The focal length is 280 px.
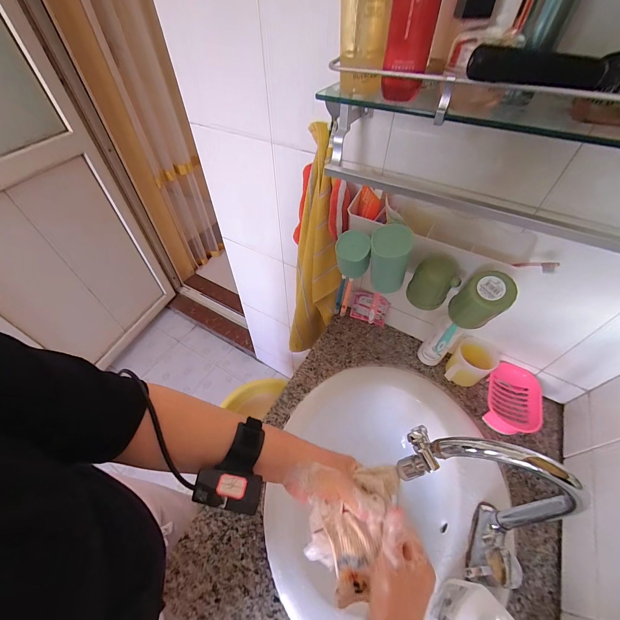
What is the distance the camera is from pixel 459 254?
455 mm

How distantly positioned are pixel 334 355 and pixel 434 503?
1.208ft

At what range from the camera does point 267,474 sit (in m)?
0.34

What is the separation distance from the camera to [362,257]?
1.599ft

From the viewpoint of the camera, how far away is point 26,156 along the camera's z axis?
3.472 ft

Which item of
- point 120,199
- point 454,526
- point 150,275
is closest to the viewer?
point 454,526

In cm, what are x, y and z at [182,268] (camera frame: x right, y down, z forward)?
(-80.8, -26.2, 176.1)

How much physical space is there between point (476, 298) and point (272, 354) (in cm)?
114.0

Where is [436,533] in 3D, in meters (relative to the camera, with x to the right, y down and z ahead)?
(0.236, 0.415, 0.517)

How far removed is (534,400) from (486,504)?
24.5cm

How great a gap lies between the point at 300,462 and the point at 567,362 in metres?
0.59

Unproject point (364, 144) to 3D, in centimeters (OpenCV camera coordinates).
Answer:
(9.8, -29.8, 50.2)

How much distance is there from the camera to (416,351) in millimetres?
737

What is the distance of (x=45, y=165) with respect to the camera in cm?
109.5

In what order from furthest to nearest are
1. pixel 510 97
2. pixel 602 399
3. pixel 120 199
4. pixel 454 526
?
pixel 120 199 > pixel 602 399 > pixel 454 526 > pixel 510 97

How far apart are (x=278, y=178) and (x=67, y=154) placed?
0.94 meters

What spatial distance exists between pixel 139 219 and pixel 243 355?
0.89 meters

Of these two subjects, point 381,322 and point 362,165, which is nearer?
point 362,165

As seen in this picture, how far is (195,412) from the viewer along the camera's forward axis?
0.33 m

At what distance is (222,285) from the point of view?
73.37 inches

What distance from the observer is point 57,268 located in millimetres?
1219

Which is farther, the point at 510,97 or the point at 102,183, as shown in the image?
the point at 102,183

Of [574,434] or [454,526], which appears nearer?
[454,526]
